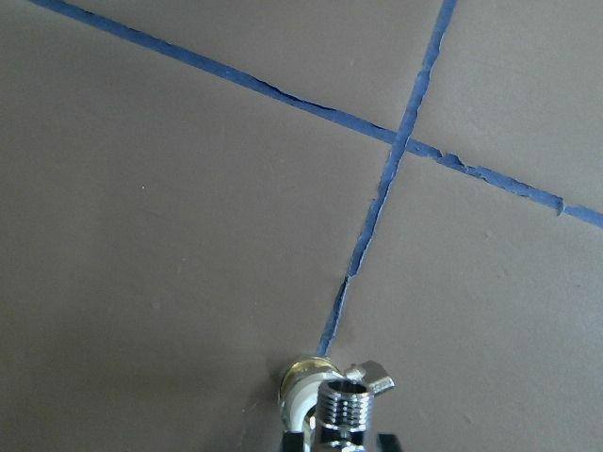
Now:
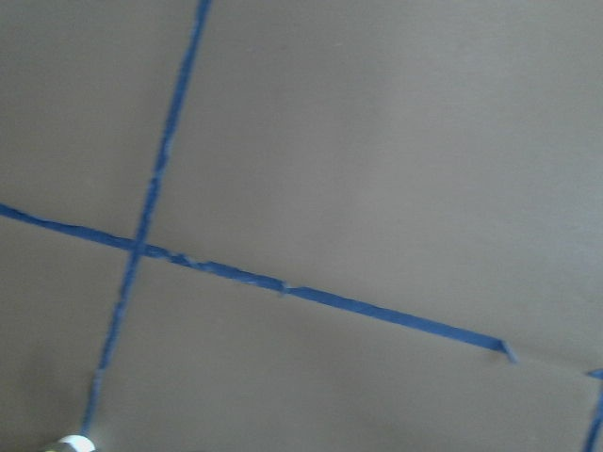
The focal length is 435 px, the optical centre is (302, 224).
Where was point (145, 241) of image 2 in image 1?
[410, 136]
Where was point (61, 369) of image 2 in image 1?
[299, 271]
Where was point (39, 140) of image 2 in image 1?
[301, 16]
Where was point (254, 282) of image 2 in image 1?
[528, 195]
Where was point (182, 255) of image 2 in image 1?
[449, 156]
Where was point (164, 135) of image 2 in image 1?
[438, 30]
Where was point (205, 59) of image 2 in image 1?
out of view
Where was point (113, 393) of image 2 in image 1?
[360, 305]
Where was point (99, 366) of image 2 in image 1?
[348, 273]
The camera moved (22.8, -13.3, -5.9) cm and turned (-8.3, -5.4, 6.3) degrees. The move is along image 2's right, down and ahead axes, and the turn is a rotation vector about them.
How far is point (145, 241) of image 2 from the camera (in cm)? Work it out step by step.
Same point in image 1: (410, 136)
Lens distortion: small
With the camera's turn undone = (410, 136) rotated by (8.3, 5.4, -6.3) degrees = (446, 50)
Disparity in x = 446 − 145 = 301 px
Pixels from centre = 446 − 302 = 144 px
Depth = (focal length × move right − pixels from centre × move ahead) ÷ disparity = (435 × 22.8 − 144 × (-5.9)) ÷ 301 = (9918 − (-849.6)) ÷ 301 = 10767.6 ÷ 301 = 35.8 cm
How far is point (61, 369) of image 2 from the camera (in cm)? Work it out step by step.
Same point in image 1: (299, 271)
Lens distortion: small
With the camera's turn undone = (299, 271) rotated by (8.3, 5.4, -6.3) degrees = (342, 206)
Disparity in x = 342 − 61 = 281 px
Pixels from centre = 342 − 302 = 40 px
Depth = (focal length × move right − pixels from centre × move ahead) ÷ disparity = (435 × 22.8 − 40 × (-5.9)) ÷ 281 = (9918 − (-236)) ÷ 281 = 10154 ÷ 281 = 36.1 cm
